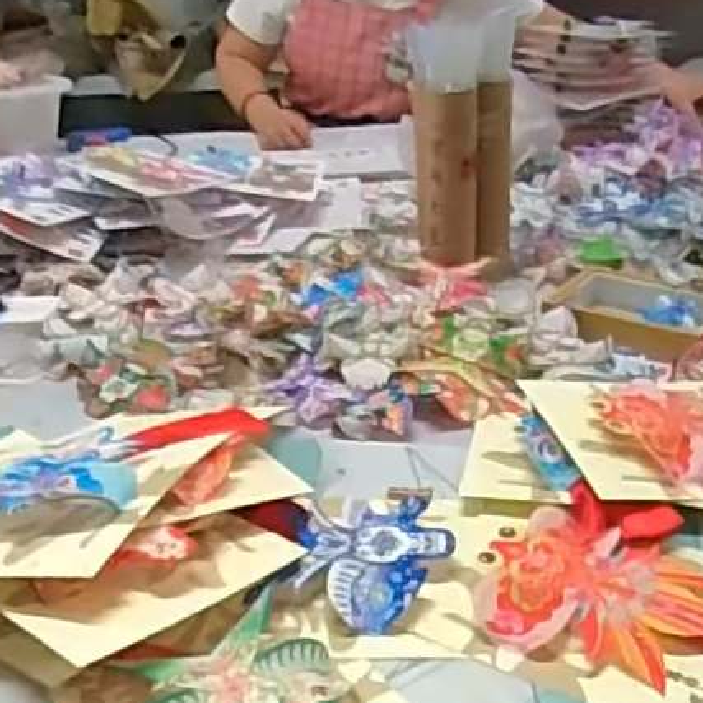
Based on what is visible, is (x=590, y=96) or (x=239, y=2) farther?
(x=239, y=2)

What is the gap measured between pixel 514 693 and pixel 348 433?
1.094 feet

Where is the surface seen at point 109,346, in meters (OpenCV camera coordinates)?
(-0.250, -0.005, 1.022)

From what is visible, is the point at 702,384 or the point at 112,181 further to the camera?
the point at 112,181

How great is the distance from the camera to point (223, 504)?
701mm

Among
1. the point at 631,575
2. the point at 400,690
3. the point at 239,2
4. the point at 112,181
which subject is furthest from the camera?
the point at 239,2

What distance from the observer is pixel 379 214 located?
4.529 feet

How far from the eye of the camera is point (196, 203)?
1288 mm

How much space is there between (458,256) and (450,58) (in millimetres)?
220

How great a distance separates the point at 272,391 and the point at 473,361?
189 mm

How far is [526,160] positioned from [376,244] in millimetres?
348

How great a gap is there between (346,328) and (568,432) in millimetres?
305

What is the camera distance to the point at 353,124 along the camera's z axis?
6.406ft

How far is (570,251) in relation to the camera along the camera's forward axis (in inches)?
46.89

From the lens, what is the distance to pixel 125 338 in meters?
1.037

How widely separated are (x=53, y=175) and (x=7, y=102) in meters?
0.464

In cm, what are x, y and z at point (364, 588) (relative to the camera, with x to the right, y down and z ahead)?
(0.9, 15.9, 65.6)

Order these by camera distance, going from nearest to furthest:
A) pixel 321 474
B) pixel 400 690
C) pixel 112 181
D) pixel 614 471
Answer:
pixel 400 690 → pixel 614 471 → pixel 321 474 → pixel 112 181

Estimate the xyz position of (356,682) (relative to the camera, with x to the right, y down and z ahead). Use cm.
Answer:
(0.3, 19.9, 59.0)

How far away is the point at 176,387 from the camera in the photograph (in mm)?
943

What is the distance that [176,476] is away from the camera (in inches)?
27.38

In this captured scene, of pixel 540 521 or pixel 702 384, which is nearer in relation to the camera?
pixel 540 521

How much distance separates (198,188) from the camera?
129.3cm
